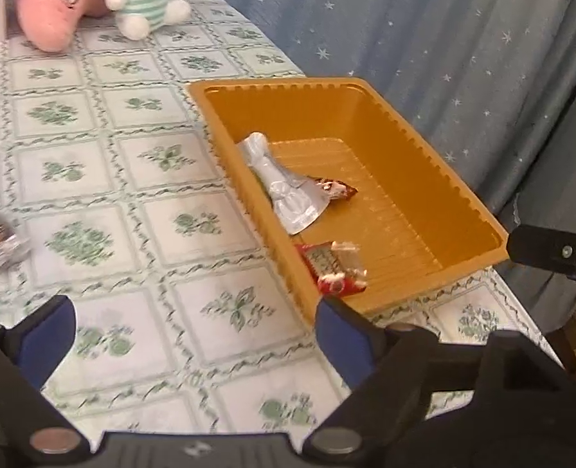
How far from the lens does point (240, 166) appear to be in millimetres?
367

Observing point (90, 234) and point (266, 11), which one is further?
point (266, 11)

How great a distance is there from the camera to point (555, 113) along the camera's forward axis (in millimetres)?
1157

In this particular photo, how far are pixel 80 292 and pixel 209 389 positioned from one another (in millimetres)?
116

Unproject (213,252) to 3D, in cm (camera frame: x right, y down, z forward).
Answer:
(-5.9, 1.5, 38.3)

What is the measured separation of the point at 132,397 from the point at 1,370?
22.8 centimetres

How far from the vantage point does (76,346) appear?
0.959 ft

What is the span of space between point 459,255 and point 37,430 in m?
0.42

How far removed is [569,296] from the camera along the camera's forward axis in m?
1.24

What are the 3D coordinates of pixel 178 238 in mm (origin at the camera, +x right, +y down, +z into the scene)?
(-88, 4, 381)

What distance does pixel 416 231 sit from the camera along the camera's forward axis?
46.7 cm

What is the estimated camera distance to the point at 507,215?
1.34 metres

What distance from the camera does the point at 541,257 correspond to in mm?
214

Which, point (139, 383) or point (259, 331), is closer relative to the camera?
point (139, 383)

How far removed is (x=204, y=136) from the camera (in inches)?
18.85

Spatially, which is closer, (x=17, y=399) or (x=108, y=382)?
(x=17, y=399)

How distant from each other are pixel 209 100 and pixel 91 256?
0.19 meters
